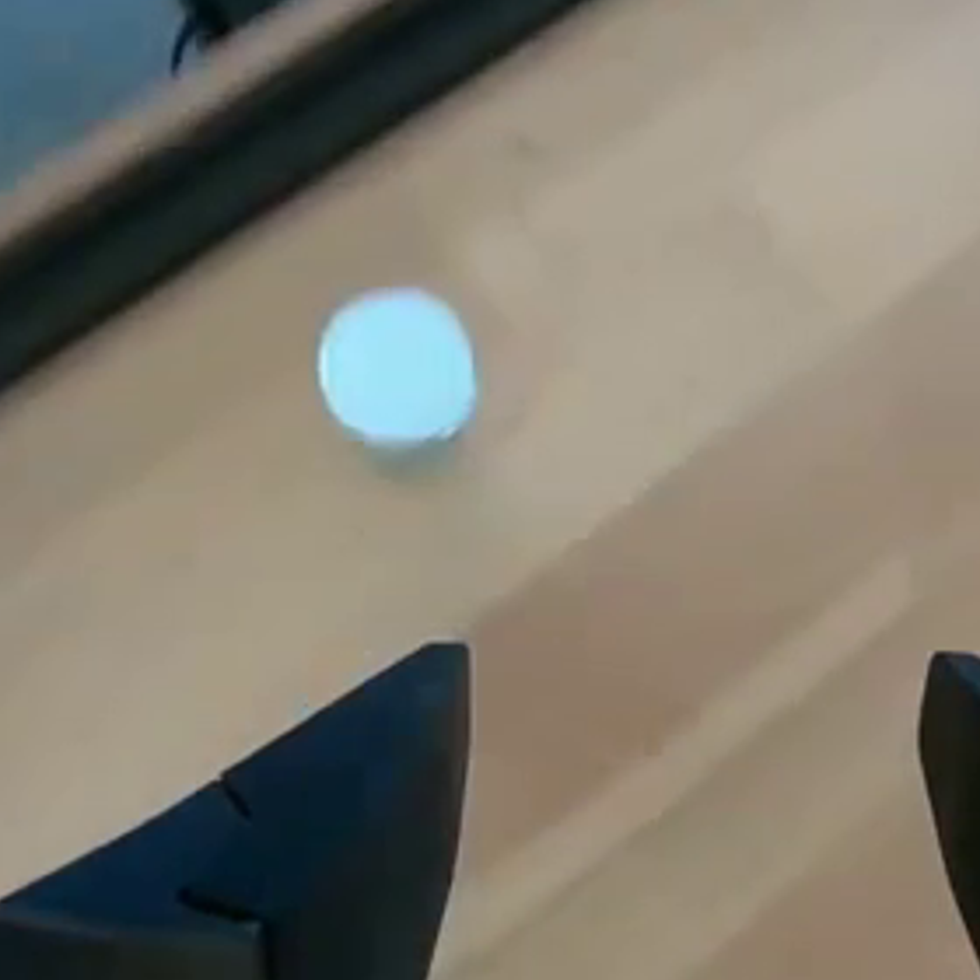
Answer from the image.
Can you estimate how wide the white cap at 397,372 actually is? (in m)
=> 0.027 m
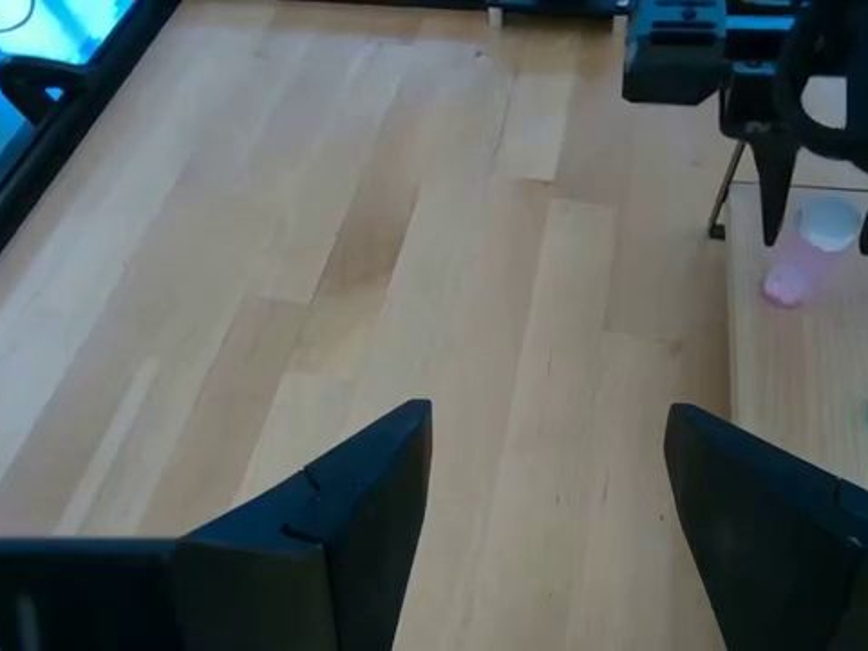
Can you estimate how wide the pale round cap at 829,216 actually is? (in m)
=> 0.026 m
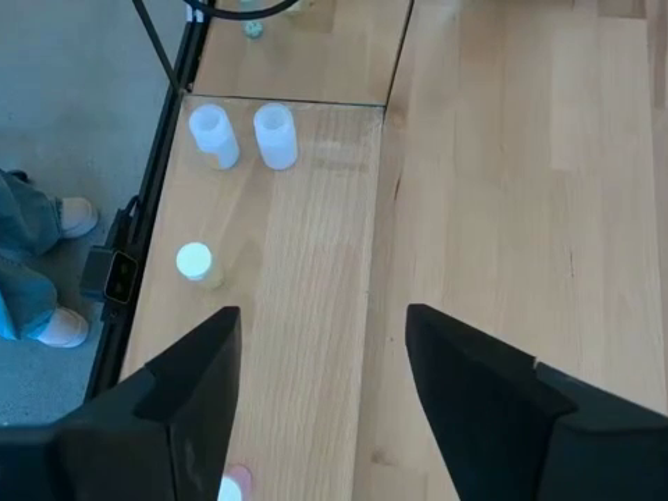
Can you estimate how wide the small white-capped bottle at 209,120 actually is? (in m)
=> 0.032 m
